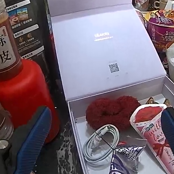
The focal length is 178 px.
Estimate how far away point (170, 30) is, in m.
0.50
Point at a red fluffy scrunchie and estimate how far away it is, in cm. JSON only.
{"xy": [112, 111], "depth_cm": 31.5}
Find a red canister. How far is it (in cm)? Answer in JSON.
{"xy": [18, 96], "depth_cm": 23.9}
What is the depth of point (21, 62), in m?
0.27
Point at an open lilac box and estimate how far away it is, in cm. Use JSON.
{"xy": [73, 125], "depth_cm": 29.5}
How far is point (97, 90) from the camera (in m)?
0.35
